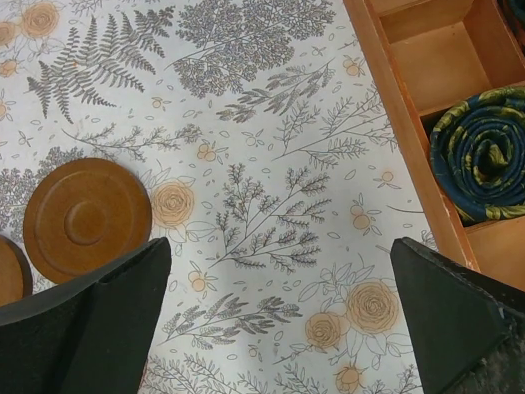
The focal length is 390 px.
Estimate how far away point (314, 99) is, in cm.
33.4
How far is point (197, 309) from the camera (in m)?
0.310
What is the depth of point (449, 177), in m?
0.256
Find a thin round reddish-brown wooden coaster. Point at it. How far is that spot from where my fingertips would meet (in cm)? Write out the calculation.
Where the fingertips would meet: pixel (280, 248), depth: about 14.9 cm
Thin round reddish-brown wooden coaster: pixel (89, 214), depth: about 32.9 cm
Ahead = object depth - fingertip depth = 32.9 - 14.9 = 18.0 cm
Right of the fingertips: about -16.2 cm
Down from the fingertips: about -0.6 cm
Straight-line distance = sqrt(ahead^2 + right^2 + down^2) = sqrt(18.0^2 + (-16.2)^2 + (-0.6)^2) = 24.2 cm
